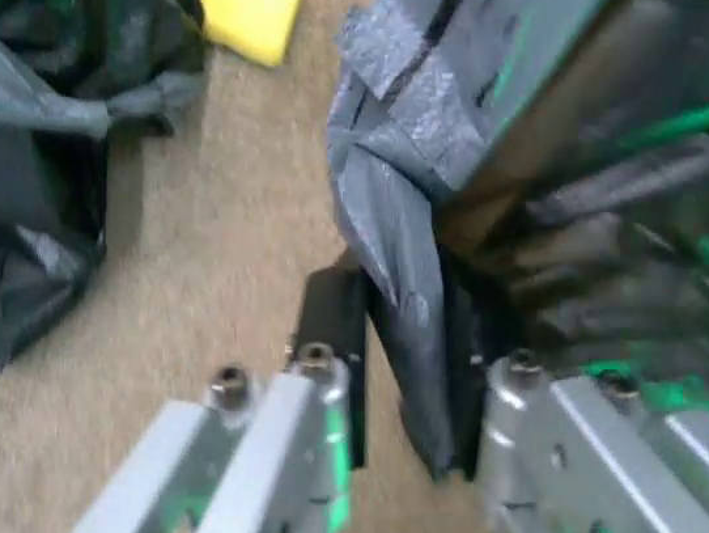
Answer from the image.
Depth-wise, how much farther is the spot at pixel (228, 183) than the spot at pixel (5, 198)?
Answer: 104 millimetres
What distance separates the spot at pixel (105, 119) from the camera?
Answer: 248 millimetres
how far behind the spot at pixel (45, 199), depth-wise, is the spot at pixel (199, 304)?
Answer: 72 millimetres
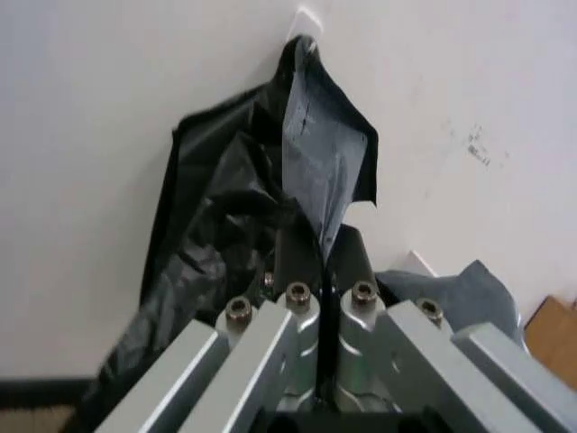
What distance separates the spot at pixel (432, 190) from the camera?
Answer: 730 millimetres
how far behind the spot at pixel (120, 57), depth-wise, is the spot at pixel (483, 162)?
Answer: 401 millimetres
